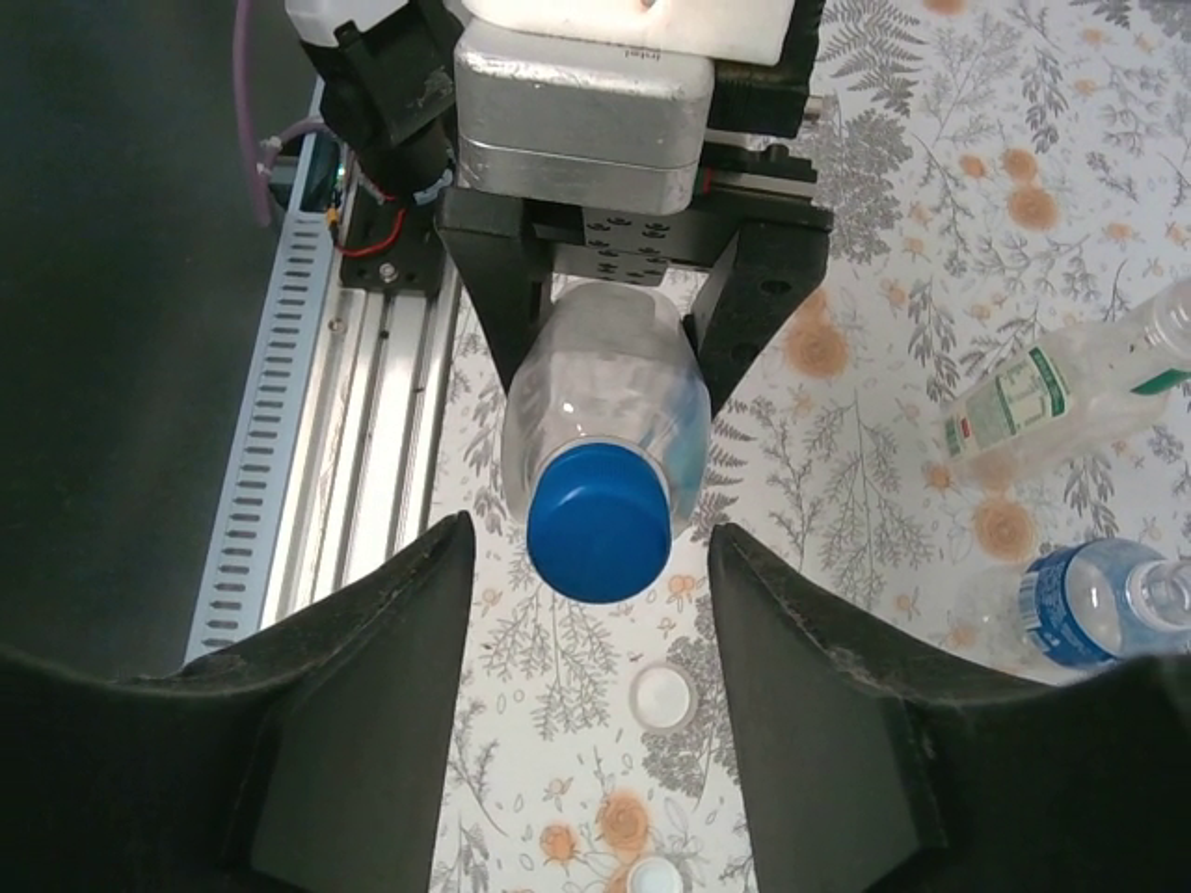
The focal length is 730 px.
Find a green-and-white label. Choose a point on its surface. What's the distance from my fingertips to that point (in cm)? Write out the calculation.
Where the fingertips would meet: at (590, 538), depth ≈ 14.9 cm
Green-and-white label: at (1028, 395), depth ≈ 40.6 cm
Forward = object depth − fingertip depth = 40.6 − 14.9 = 25.7 cm
Right of the fingertips ≈ 24.2 cm
Down from the fingertips ≈ -4.6 cm
Distance = √(forward² + right² + down²) = √(25.7² + 24.2² + (-4.6)²) = 35.6 cm
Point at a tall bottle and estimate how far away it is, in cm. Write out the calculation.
Location: (1093, 382)
Opposite edges: (1052, 331), (1099, 443)
Span in the image = √((1099 − 1052)² + (443 − 331)²) = 121 px
True span ≈ 6.4 cm
Depth = focal length × true span / span in the image = 730 × 6.4 / 121 = 38.6 cm
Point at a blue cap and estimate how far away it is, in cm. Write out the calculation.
Location: (598, 531)
Opposite edges: (599, 443), (599, 601)
Span in the image = 601 − 443 = 158 px
True span ≈ 3.4 cm
Depth = focal length × true span / span in the image = 730 × 3.4 / 158 = 15.7 cm
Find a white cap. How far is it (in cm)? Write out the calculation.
Location: (663, 698)
Opposite edges: (663, 663), (663, 732)
Span in the image = 732 − 663 = 69 px
True span ≈ 4.0 cm
Depth = focal length × true span / span in the image = 730 × 4.0 / 69 = 42.3 cm
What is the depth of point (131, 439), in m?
0.477
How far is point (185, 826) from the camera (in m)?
0.054
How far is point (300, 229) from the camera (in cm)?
53.0
